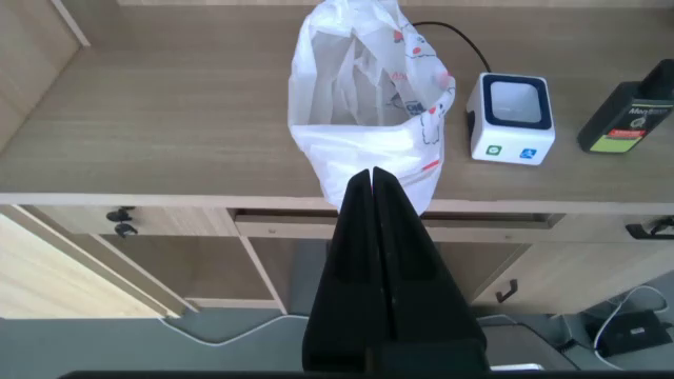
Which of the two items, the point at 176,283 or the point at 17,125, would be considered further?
the point at 176,283

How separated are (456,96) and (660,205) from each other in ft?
1.025

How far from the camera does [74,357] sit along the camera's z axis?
0.999 meters

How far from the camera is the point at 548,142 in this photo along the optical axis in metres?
0.444

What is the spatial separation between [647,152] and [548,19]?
1.154 ft

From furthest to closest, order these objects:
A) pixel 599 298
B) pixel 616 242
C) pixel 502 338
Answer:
pixel 502 338 > pixel 599 298 > pixel 616 242

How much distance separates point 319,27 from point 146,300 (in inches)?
30.89

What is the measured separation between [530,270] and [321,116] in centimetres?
52.2

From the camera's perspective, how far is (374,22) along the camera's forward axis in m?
0.532

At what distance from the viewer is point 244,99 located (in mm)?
559

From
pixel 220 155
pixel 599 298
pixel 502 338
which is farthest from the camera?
pixel 502 338

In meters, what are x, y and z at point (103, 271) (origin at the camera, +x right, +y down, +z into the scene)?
(-0.486, 0.166, 0.718)

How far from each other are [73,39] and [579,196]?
87.0cm

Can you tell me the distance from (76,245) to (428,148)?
649 mm

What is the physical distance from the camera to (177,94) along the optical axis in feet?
1.855

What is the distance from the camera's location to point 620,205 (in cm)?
45.4

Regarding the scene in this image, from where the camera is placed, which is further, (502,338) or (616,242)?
(502,338)

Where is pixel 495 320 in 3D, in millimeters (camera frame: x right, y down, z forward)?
(493, 396, 1055)

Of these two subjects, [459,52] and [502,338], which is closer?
[459,52]

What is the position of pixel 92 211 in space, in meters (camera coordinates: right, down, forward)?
(-0.366, 0.029, 0.514)

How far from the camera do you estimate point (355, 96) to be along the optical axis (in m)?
0.552

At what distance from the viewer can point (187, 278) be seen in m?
0.989

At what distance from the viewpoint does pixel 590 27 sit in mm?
676
